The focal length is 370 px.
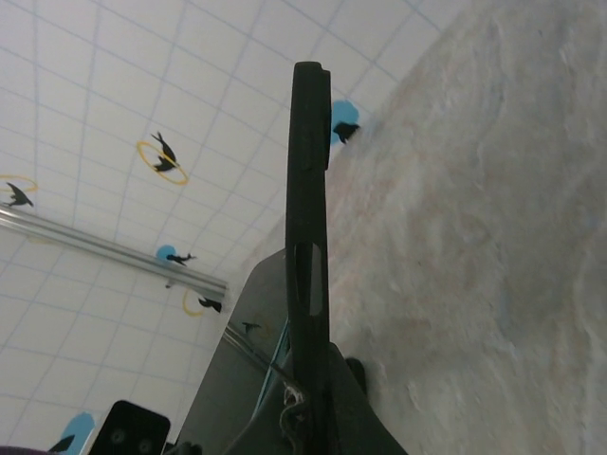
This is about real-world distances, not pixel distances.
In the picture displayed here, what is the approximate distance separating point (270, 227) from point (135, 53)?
1.297 ft

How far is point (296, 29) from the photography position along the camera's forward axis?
46.1 centimetres

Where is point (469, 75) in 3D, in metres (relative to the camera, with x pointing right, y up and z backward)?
(0.153, 0.145, -0.348)

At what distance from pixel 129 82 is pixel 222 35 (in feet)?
0.553

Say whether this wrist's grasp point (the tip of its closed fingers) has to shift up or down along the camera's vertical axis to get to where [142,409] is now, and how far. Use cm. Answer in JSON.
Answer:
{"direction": "down", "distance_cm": 8.4}

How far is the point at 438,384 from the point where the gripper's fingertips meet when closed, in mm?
187

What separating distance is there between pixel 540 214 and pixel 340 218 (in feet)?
0.905

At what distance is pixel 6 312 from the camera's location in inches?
28.21

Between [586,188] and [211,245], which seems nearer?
[586,188]

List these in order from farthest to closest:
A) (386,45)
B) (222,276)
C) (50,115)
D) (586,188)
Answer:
(222,276)
(50,115)
(386,45)
(586,188)

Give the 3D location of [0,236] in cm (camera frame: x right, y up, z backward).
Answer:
(-65.1, -1.8, -77.8)

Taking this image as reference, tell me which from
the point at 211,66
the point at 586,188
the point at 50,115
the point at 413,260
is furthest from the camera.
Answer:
the point at 50,115

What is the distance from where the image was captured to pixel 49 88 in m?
0.558

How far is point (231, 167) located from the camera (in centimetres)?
65.4

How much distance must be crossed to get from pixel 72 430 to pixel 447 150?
79.1 cm

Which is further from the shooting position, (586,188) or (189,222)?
(189,222)

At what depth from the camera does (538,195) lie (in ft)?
0.764

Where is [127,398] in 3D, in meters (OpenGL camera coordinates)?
(-0.364, -0.346, -0.746)

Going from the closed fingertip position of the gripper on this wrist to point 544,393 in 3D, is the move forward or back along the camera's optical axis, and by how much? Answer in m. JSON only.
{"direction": "forward", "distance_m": 0.091}

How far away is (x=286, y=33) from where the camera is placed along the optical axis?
18.36 inches

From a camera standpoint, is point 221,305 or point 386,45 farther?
point 221,305

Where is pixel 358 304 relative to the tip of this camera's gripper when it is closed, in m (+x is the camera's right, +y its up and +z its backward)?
(0.048, -0.041, -0.274)

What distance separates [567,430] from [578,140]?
0.162m

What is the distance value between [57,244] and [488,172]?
88.8 centimetres

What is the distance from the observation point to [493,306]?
23.1cm

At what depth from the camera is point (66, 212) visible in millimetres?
792

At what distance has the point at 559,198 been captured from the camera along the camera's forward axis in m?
0.220
